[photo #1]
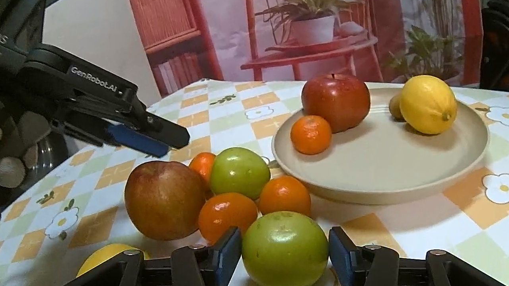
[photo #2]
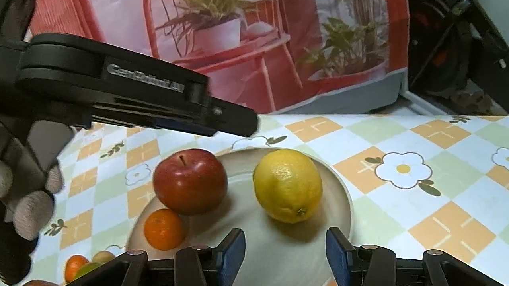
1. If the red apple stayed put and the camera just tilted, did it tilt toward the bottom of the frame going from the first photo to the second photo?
No
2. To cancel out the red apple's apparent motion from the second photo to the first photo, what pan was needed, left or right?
Right
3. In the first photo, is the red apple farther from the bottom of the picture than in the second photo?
Yes
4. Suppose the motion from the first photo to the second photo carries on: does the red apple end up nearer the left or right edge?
Left
